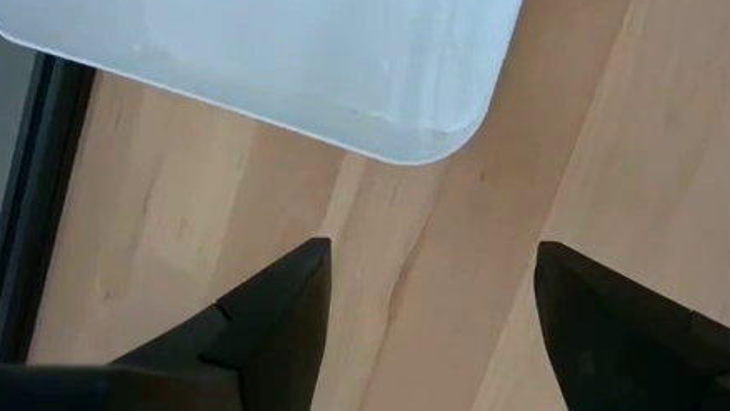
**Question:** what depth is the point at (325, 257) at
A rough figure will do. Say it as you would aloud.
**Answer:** Ten centimetres.

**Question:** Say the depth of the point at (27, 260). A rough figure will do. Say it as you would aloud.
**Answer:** Thirty centimetres.

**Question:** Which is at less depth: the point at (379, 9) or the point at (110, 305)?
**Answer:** The point at (379, 9).

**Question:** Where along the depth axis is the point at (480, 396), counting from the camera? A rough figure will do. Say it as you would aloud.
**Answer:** Twenty-five centimetres.

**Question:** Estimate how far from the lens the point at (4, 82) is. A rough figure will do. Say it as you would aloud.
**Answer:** One hundred thirty-three centimetres.

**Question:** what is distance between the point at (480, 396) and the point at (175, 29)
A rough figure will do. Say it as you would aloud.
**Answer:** Twenty-three centimetres.

